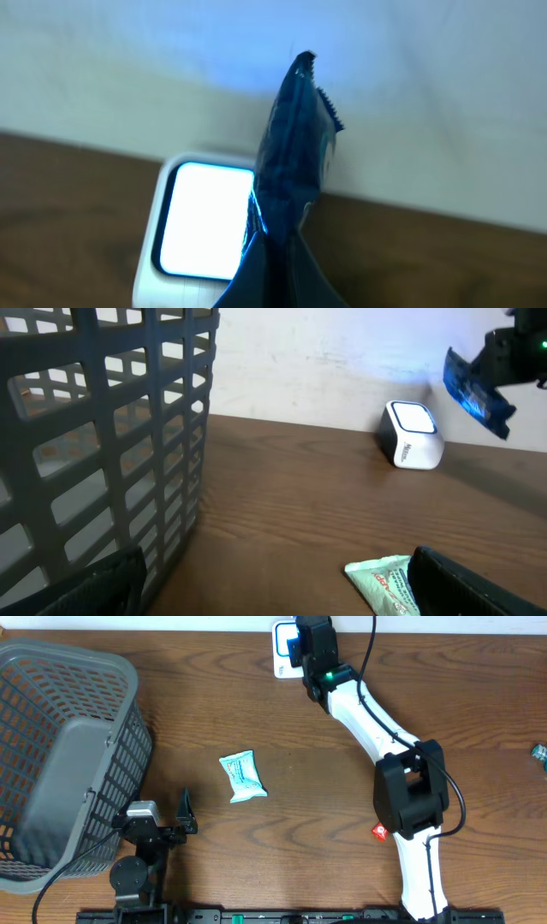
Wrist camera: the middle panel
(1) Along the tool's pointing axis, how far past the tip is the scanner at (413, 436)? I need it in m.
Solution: around 0.370 m
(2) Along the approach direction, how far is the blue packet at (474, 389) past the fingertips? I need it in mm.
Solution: around 311 mm
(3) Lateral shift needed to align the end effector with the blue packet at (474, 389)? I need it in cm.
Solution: 27.4 cm to the right
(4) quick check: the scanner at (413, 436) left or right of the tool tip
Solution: right
